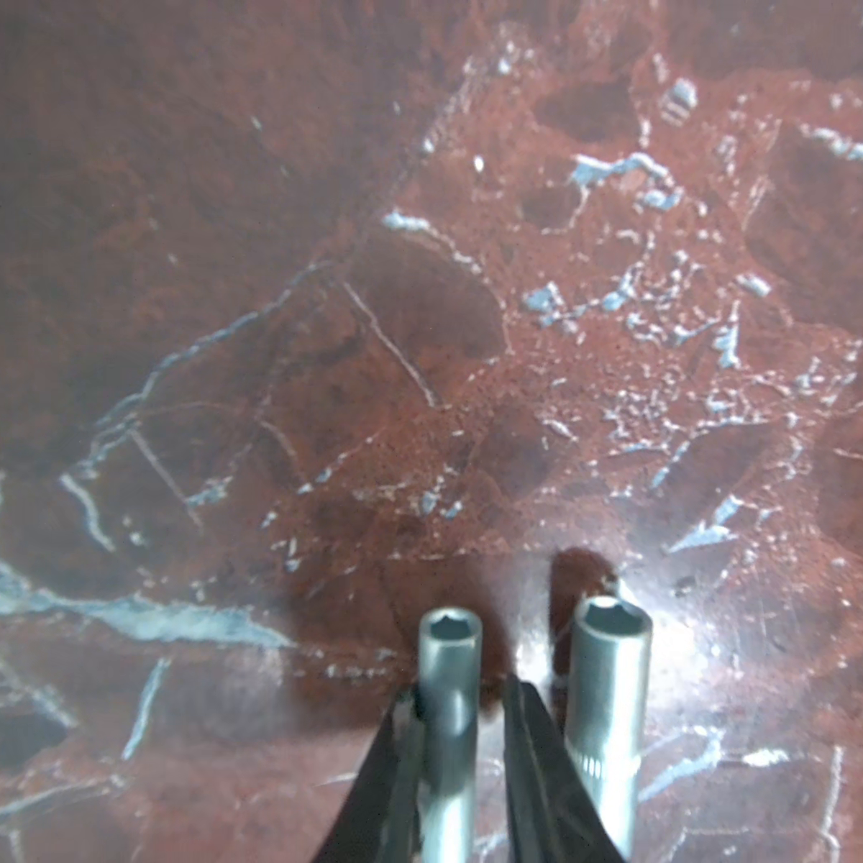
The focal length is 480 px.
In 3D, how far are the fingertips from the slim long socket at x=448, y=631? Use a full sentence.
The straight-line distance between the gripper tips and the slim long socket at x=448, y=631 is 1.7 cm.
